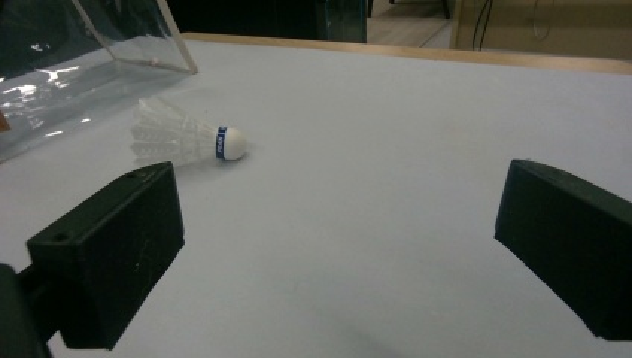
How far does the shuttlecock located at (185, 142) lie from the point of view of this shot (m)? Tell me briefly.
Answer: In this image, the depth of the shuttlecock located at (185, 142) is roughly 0.259 m.
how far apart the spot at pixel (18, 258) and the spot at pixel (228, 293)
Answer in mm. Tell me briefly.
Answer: Straight-line distance, the spot at pixel (18, 258) to the spot at pixel (228, 293): 151 mm.
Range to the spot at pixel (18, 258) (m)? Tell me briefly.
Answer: The spot at pixel (18, 258) sits 0.208 m from the camera.
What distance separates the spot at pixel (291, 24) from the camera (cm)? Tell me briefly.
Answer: The camera sees the spot at pixel (291, 24) at a depth of 161.0 cm.
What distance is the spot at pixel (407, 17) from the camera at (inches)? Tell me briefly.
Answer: The camera is separated from the spot at pixel (407, 17) by 114.1 in.
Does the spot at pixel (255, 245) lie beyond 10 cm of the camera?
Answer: yes
